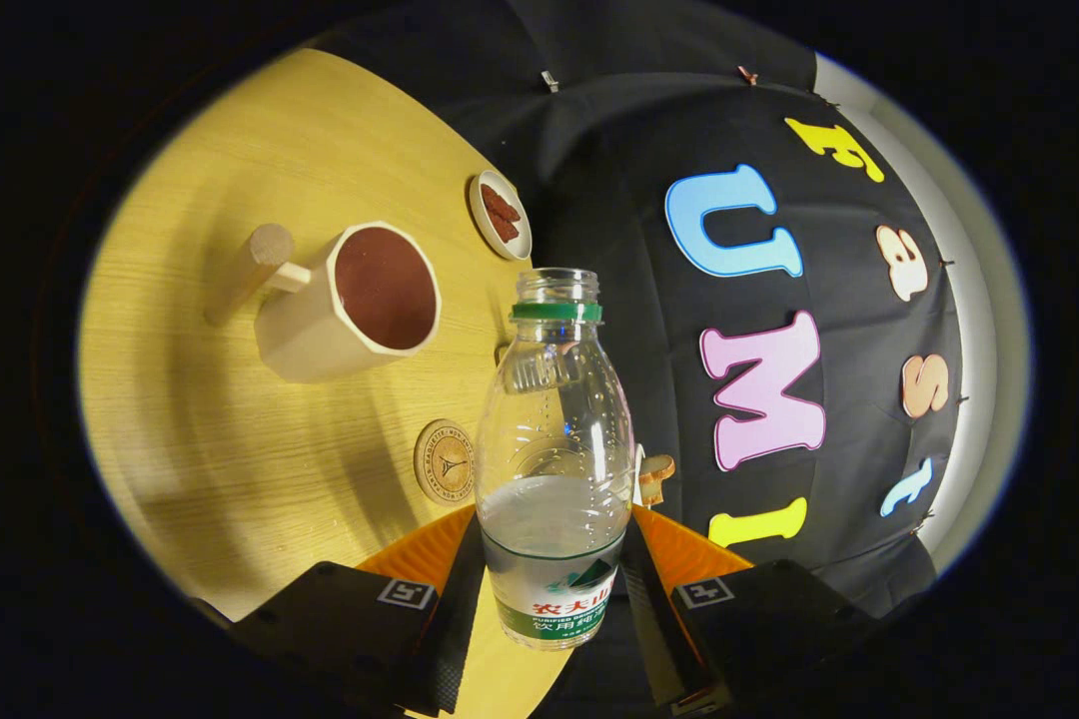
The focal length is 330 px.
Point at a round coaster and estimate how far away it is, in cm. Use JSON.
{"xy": [444, 447], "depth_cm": 29.7}
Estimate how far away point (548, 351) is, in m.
0.10
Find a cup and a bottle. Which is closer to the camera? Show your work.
Cup: pixel (324, 346), depth ~ 14.0 cm
Bottle: pixel (554, 467), depth ~ 9.9 cm
Depths: 9.9 < 14.0
Closer: bottle
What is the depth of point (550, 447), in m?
0.10
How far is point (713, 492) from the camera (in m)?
0.65
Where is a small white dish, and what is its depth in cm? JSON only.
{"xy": [520, 253], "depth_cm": 60.6}
